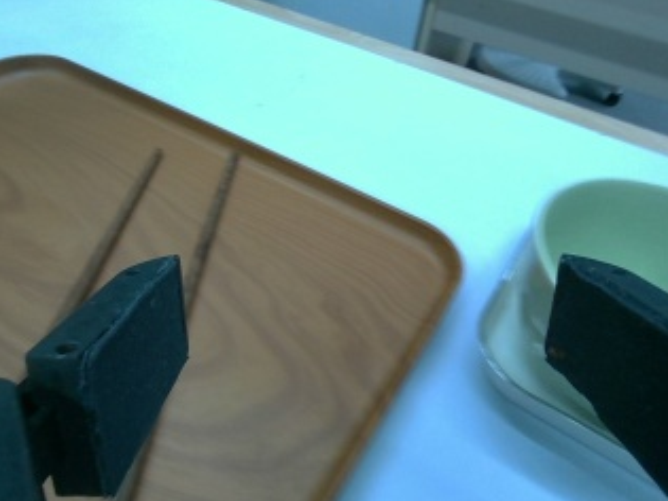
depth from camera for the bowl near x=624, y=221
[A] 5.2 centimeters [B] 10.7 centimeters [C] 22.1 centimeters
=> [C] 22.1 centimeters
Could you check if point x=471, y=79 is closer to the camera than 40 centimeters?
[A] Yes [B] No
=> [B] No
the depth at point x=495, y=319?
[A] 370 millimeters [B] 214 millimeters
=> [B] 214 millimeters
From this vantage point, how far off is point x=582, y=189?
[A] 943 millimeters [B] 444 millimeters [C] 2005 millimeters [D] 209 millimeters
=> [D] 209 millimeters
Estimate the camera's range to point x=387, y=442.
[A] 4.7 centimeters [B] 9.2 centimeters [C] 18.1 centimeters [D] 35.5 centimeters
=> [C] 18.1 centimeters
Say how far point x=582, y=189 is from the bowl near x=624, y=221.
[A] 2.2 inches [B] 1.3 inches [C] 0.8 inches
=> [B] 1.3 inches
